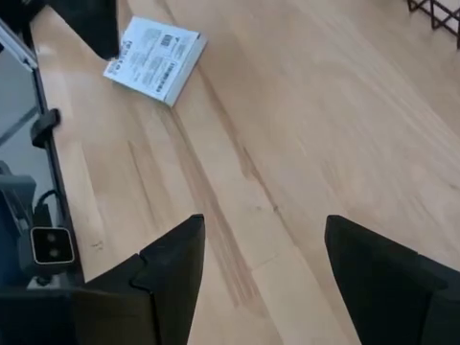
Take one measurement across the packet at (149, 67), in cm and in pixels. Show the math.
True size ~ 8.6 cm
Edges: (139, 91), (169, 25)
Size in pixels = sqrt((169 - 139)**2 + (91 - 25)**2) = 72 px
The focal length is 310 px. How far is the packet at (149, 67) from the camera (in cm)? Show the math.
Depth = focal length * true size / size in pixels = 310 * 8.6 / 72 = 37.0 cm
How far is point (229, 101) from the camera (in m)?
0.313
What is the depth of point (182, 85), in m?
0.345
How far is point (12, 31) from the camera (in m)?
0.522
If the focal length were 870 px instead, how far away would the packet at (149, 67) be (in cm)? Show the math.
Depth = focal length * true size / size in pixels = 870 * 8.6 / 72 = 103.9 cm
